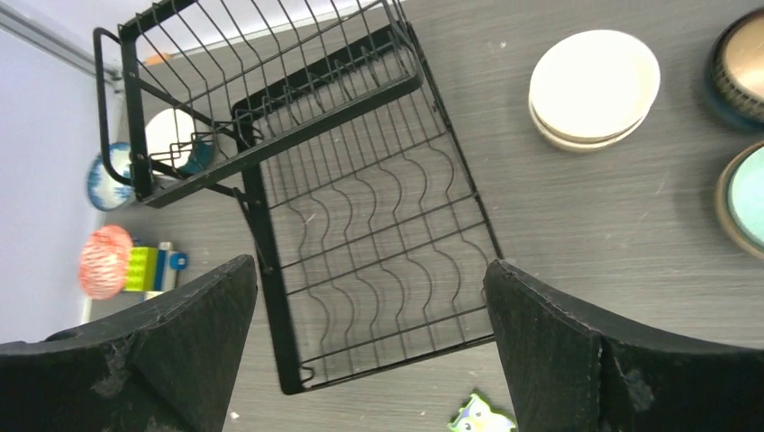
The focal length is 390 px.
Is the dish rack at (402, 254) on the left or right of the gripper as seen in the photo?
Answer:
right
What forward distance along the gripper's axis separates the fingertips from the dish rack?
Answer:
20.3 cm
